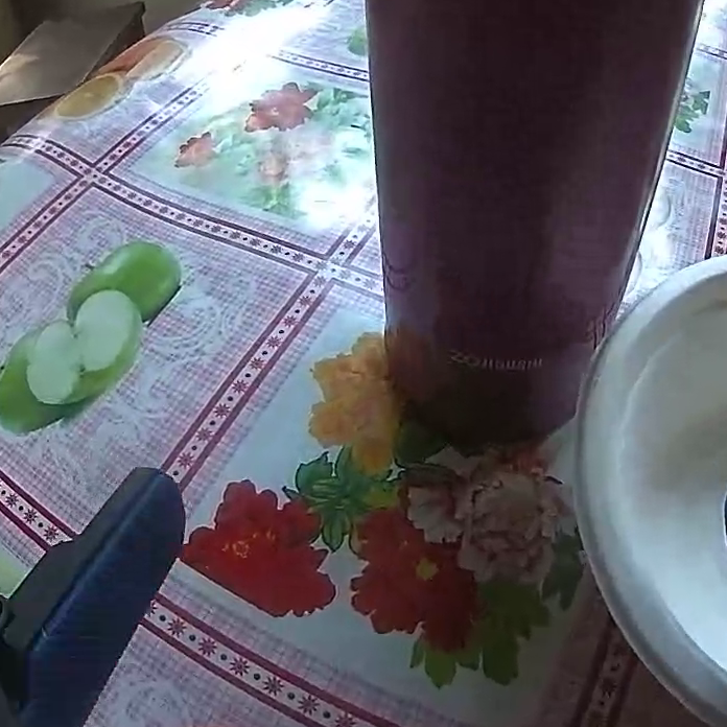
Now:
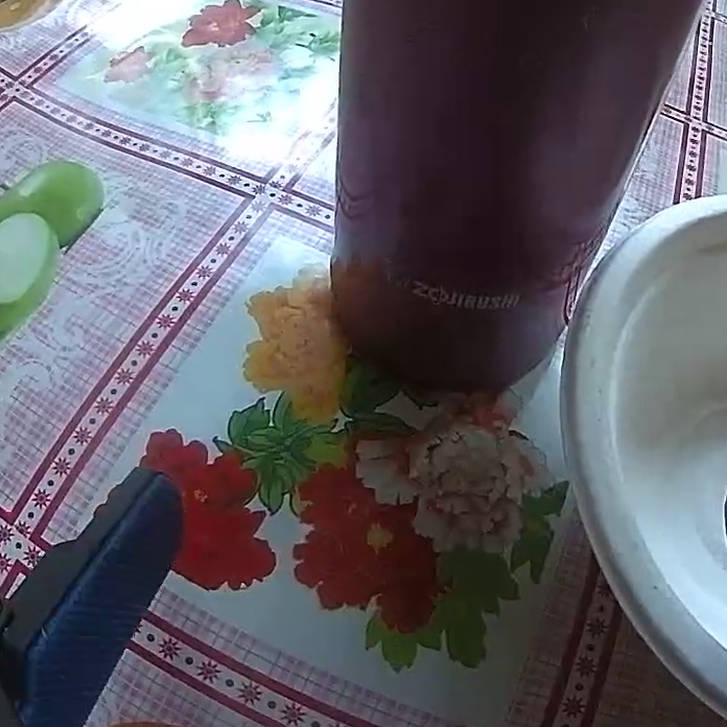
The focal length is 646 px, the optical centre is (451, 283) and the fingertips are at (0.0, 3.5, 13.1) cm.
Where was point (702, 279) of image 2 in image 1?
[716, 330]
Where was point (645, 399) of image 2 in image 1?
[662, 443]
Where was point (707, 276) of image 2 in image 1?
[721, 327]
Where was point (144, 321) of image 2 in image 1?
[221, 386]
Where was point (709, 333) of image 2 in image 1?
out of view
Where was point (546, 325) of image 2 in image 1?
[575, 380]
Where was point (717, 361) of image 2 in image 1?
out of view
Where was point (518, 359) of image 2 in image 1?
[553, 412]
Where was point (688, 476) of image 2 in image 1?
[709, 513]
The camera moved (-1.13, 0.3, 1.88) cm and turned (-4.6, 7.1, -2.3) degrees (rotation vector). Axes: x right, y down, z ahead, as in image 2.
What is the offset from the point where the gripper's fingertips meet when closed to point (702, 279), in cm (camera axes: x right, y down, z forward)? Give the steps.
Same point in image 1: (716, 330)
Lens distortion: large, but it mostly cancels out here
With the camera's turn undone = (716, 330) rotated by (4.6, -7.1, 2.3) degrees = (625, 286)
Parallax in x = 625 - 702 = -77 px
Pixels from centre = 625 - 451 = 174 px
Depth = (focal length * move right - pixels from centre * move ahead) / parallax = (646 * (-1.13) - 174 * 1.88) / (-77) = (-729.98 - 327.12) / (-77) = -1057.1 / (-77) = 13.7 cm
Right of the camera: about 5.7 cm
Down from the camera: about -0.1 cm
From the fingertips = (right, down, depth) - fingertips = (5.7, -0.1, 13.7) - (0.0, 3.5, 13.1) = (5.7, -3.6, 0.6) cm
Would closing now pinch that exact spot? no
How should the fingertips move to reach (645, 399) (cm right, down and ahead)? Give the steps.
Same point in image 1: (662, 443)
Lens distortion: too large to triangulate
Depth by eye: about 13.6 cm
Right of the camera: about 4.3 cm
Down from the camera: about 2.6 cm
From the fingertips = (right, down, depth) - fingertips = (4.3, 2.6, 13.6) - (0.0, 3.5, 13.1) = (4.3, -0.9, 0.5) cm
Would closing now pinch that exact spot? maybe
